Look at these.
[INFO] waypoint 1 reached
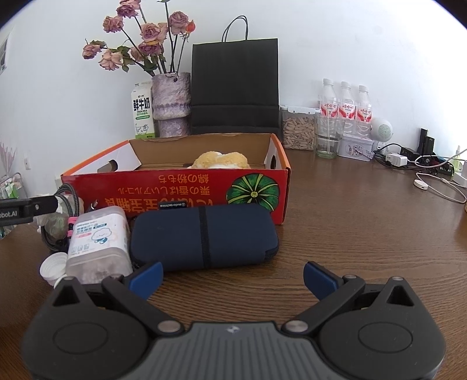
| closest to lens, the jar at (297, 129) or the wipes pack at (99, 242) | The wipes pack |
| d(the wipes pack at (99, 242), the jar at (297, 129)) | 22.1 in |
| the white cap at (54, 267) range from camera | 6.6 in |
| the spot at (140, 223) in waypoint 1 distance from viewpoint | 7.9 in |
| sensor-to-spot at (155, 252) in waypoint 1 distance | 7.1 in |
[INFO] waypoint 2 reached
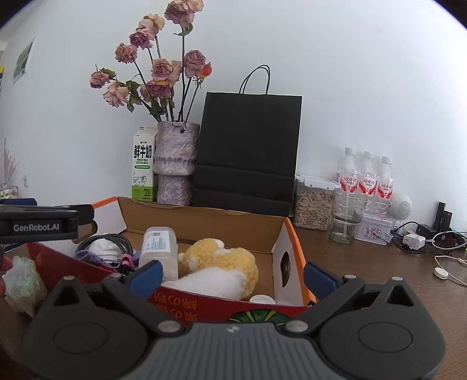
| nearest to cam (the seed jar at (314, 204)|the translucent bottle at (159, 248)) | The translucent bottle |
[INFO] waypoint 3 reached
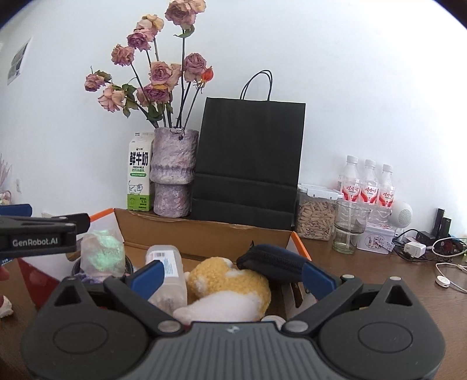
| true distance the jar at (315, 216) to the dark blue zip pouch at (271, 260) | 13.4 in |
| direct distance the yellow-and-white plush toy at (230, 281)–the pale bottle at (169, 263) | 2.6 in |
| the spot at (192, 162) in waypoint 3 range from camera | 22.0 in |
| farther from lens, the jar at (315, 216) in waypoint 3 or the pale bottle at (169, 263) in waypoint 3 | The jar |
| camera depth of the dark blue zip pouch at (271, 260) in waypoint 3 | 8.1 in |
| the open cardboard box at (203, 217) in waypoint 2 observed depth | 14.8 in |
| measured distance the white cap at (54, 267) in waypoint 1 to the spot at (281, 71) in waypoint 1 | 28.8 in |
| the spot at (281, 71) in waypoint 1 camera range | 22.6 in |
